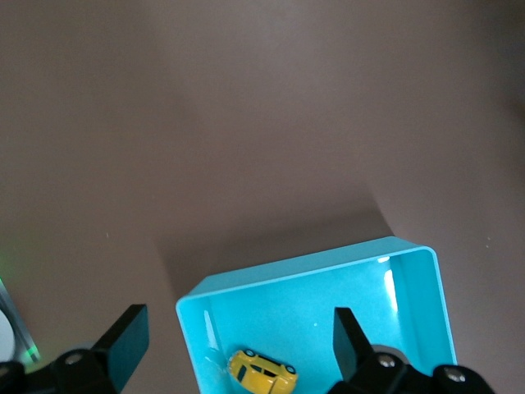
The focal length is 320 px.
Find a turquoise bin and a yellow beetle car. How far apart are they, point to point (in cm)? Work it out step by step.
Turquoise bin: at (272, 308), depth ≈ 48.7 cm
Yellow beetle car: at (261, 375), depth ≈ 45.8 cm
Gap across the image ≈ 9.0 cm
Depth gap = 48.7 − 45.8 = 2.9 cm
Straight-line distance = √(gap across the image² + depth gap²) = √(9.0² + 2.9²) = 9.5 cm
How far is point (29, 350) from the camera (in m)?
0.52
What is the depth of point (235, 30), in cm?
44.6
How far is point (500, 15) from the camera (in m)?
0.42
